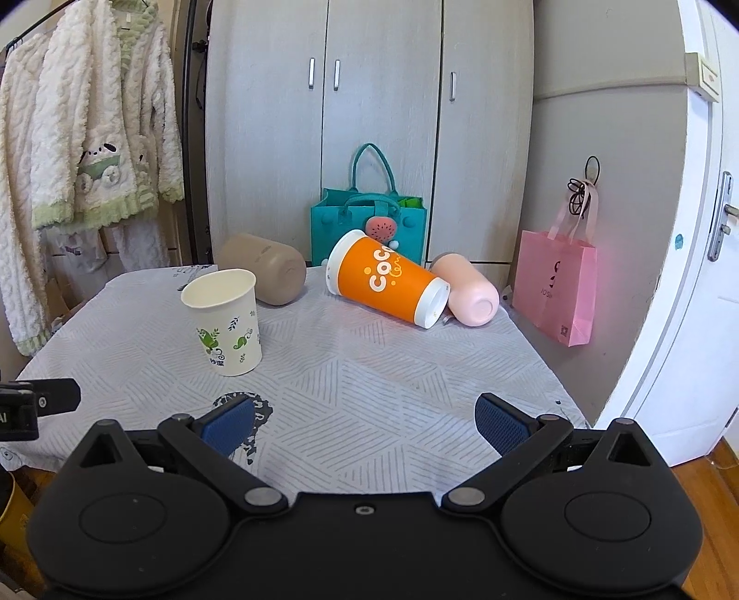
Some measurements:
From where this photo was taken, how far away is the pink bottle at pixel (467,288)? 38.2 centimetres
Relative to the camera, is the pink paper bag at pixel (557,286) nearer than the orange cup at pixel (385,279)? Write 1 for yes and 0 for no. 0
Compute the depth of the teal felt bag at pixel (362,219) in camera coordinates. 83.0 centimetres
